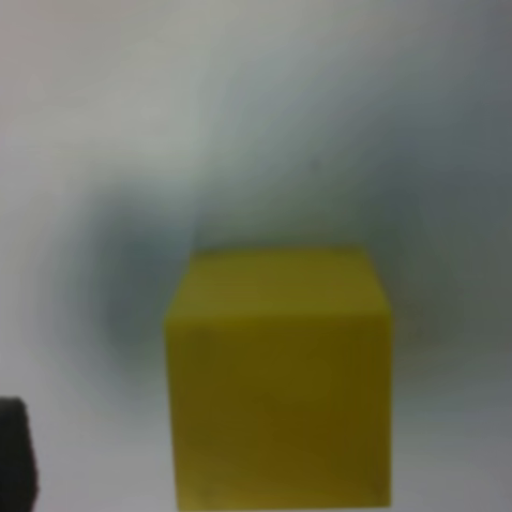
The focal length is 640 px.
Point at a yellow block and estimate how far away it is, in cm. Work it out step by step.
Position in the image: (277, 334)
Endpoints: (169, 381), (390, 376)
Size in pixels = sqrt((390 - 169)^2 + (381 - 376)^2) = 221 px
Actual size: about 3.9 cm
Distance from the camera = focal length * actual size / size in pixels = 640 * 3.9 / 221 = 11.3 cm
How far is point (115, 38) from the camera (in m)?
0.136
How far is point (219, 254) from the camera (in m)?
0.146
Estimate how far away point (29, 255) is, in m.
0.148
